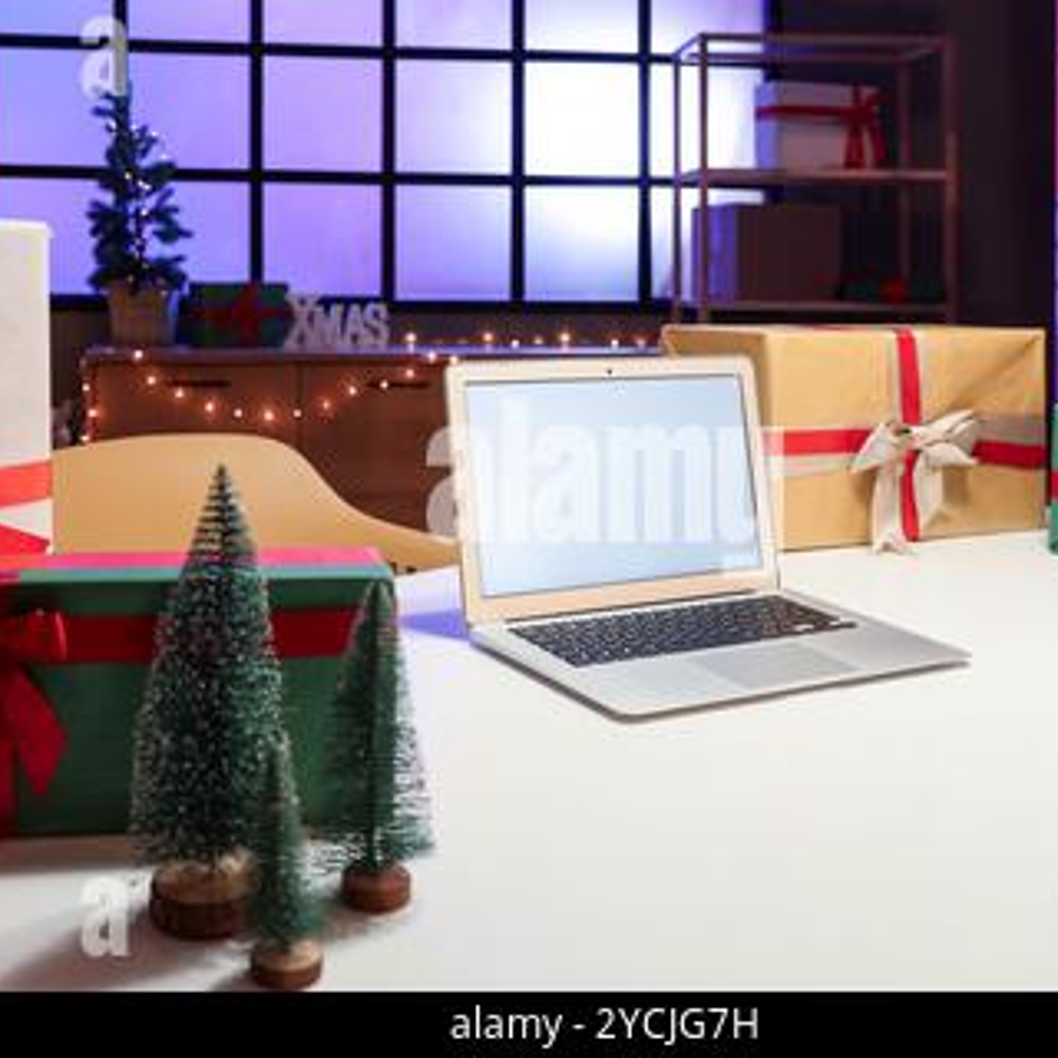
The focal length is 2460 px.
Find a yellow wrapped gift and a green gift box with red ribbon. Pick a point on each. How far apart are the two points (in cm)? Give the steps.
Yellow wrapped gift: pixel (894, 428), depth ≈ 245.7 cm
Green gift box with red ribbon: pixel (81, 682), depth ≈ 154.6 cm
Offset across the image ≈ 64.9 cm
Depth offset = 245.7 - 154.6 = 91.1 cm
Distance = sqrt(offset across the image^2 + depth offset^2) = sqrt(64.9^2 + 91.1^2) = 111.9 cm
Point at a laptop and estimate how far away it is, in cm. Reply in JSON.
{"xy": [639, 537], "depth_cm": 210.8}
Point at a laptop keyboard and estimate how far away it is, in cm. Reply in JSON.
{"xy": [676, 629], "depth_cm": 200.4}
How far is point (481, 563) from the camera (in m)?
2.028
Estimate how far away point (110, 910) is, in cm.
147.2
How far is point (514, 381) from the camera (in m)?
2.076
